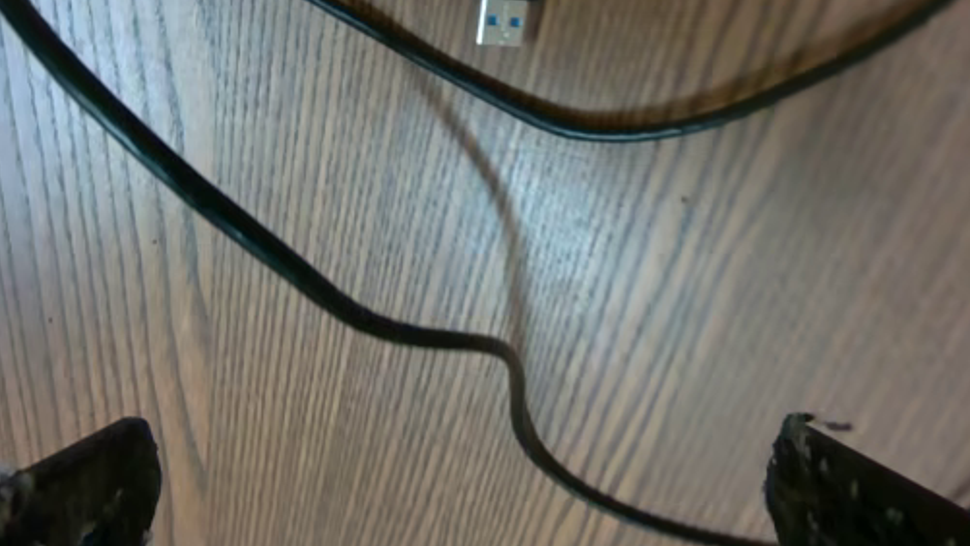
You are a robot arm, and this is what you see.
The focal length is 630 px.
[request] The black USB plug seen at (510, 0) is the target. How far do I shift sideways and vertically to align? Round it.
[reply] 1 cm to the right and 5 cm up
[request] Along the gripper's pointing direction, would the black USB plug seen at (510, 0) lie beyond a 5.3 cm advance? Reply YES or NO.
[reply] YES
